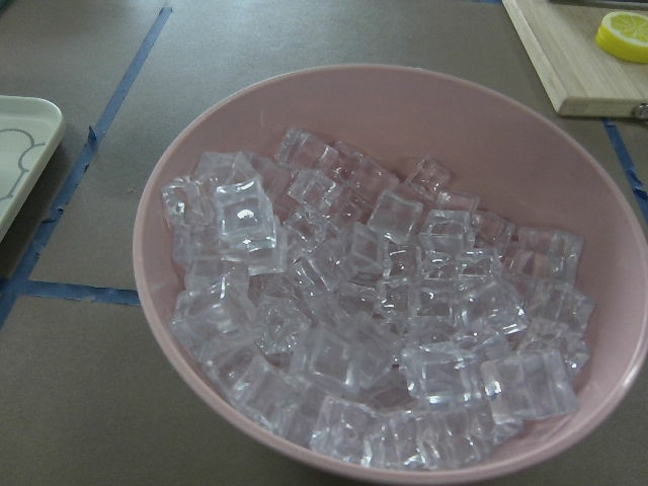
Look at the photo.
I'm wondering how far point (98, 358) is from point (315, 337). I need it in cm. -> approx. 12.5 cm
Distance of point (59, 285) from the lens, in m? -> approx. 0.273 m
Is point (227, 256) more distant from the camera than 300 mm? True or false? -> false
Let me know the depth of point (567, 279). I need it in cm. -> approx. 22.3 cm
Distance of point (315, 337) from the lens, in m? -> approx. 0.203 m
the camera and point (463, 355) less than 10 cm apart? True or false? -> false
